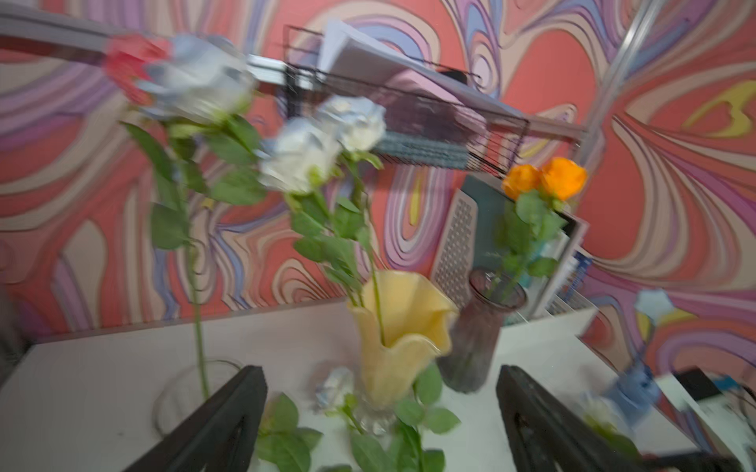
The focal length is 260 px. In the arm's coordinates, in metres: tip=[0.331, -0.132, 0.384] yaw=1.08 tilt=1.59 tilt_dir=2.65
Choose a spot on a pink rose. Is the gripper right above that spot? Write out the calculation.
Pink rose: pixel (135, 51)
Going straight down, the gripper lands: below the picture
Gap right in the picture ≈ -0.227 m
Gap up in the picture ≈ 0.203 m
Picture right, in the arm's axes = (cos(yaw), sin(yaw)) = (cos(1.08), sin(1.08)) = (0.471, 0.882)
Picture up, in the arm's axes = (-sin(yaw), cos(yaw)) = (-0.882, 0.471)
Move = gap right · picture right + gap up · picture up = -0.227 · (0.471, 0.882) + 0.203 · (-0.882, 0.471) = (-0.286, -0.105) m
New position = tip + move = (0.331, -0.132) + (-0.286, -0.105) = (0.045, -0.237) m
Distance to move = √((-0.286)² + (-0.105)²) = 0.305 m
Lined up (within 0.02 m)? 0.305 ≥ 0.02, so no
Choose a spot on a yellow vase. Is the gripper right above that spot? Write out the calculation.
Yellow vase: pixel (418, 312)
Going straight down, the gripper lands: below the picture
Gap right in the picture ≈ 0.094 m
Gap up in the picture ≈ 0.253 m
Picture right, in the arm's axes = (cos(yaw), sin(yaw)) = (cos(1.08), sin(1.08)) = (0.471, 0.882)
Picture up, in the arm's axes = (-sin(yaw), cos(yaw)) = (-0.882, 0.471)
Move = gap right · picture right + gap up · picture up = 0.094 · (0.471, 0.882) + 0.253 · (-0.882, 0.471) = (-0.179, 0.202) m
New position = tip + move = (0.331, -0.132) + (-0.179, 0.202) = (0.152, 0.070) m
Distance to move = √((-0.179)² + 0.202²) = 0.270 m
Lined up (within 0.02 m)? 0.270 ≥ 0.02, so no
